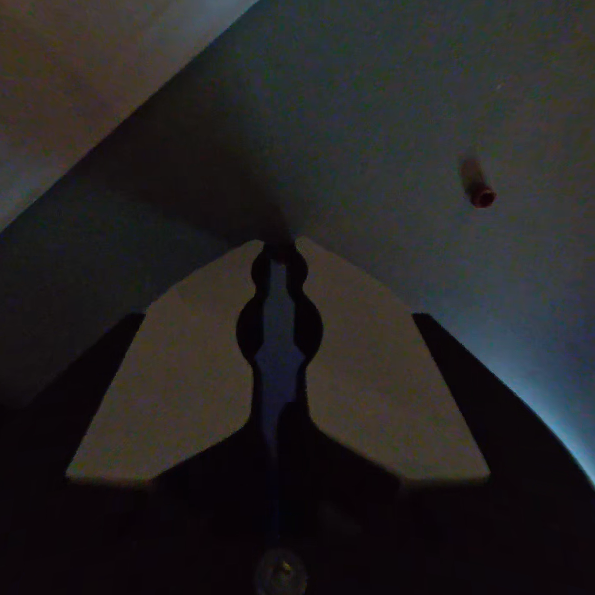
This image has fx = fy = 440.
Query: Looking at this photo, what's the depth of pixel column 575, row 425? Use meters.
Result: The depth is 0.229 meters.
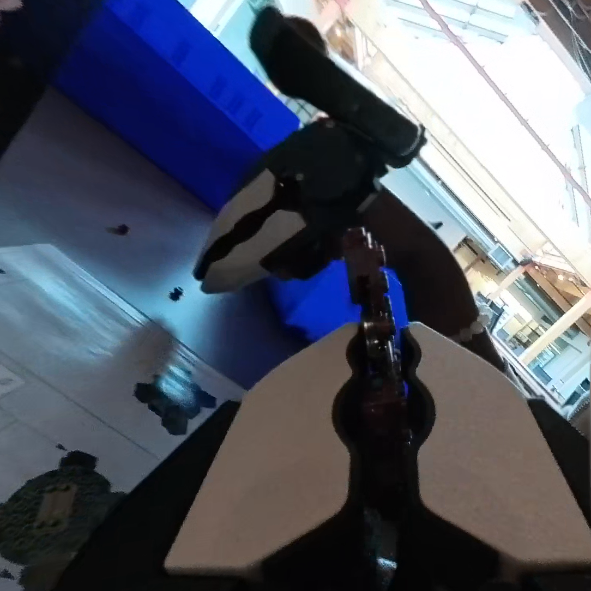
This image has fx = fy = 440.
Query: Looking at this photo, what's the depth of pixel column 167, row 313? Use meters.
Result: The depth is 0.318 meters.
